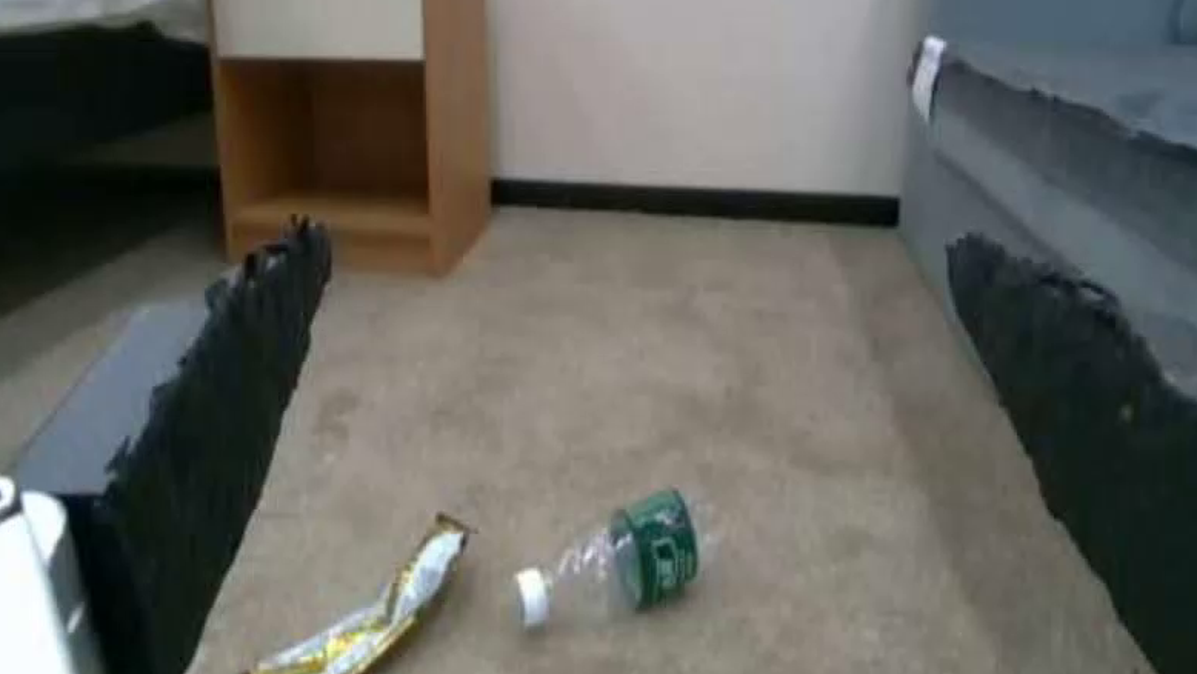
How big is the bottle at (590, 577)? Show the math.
True span: about 15.5 cm
Opposite edges: (520, 608), (697, 531)
Span in pixels = sqrt((697 - 520)^2 + (608 - 531)^2) = 193 px
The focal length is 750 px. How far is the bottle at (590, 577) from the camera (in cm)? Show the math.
Depth = focal length * true span / span in pixels = 750 * 15.5 / 193 = 60.2 cm
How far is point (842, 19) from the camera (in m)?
1.452
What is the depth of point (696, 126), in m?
1.542
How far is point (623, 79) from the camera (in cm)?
155.1
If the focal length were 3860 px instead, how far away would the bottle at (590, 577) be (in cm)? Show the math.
Depth = focal length * true span / span in pixels = 3860 * 15.5 / 193 = 310.0 cm
